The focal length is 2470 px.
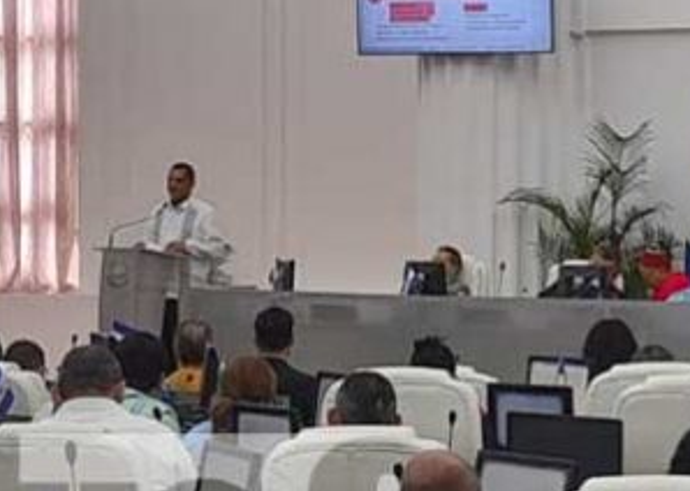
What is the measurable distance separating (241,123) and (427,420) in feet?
33.3

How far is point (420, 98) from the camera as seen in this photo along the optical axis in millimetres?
17321

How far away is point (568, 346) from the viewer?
1325 centimetres

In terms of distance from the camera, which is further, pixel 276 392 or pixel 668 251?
pixel 668 251

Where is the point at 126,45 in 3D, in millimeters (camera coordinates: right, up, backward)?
(-1691, 1547, -19195)

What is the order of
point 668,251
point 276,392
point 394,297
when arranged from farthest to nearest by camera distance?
point 668,251
point 394,297
point 276,392

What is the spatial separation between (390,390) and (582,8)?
9.33 meters

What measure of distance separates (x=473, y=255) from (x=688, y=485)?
1207 cm

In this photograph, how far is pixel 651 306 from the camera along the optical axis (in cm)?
1324

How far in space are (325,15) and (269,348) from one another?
8.66m

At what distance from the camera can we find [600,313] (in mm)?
13253

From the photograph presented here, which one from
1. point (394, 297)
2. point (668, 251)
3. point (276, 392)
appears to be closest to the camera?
point (276, 392)

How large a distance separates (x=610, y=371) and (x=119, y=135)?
31.7 ft

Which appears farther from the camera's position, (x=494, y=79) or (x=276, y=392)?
(x=494, y=79)

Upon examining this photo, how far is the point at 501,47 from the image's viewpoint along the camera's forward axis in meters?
16.5

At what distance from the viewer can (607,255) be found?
53.4 feet

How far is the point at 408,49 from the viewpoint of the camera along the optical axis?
54.8ft

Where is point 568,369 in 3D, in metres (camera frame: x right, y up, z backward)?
(1.02, -0.56, -11.23)

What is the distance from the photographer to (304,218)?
62.7ft

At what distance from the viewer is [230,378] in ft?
28.2

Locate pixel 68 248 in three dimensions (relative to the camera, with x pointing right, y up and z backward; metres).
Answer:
(-2.14, -0.03, -19.16)

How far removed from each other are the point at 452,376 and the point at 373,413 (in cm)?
207

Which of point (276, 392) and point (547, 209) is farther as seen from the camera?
point (547, 209)
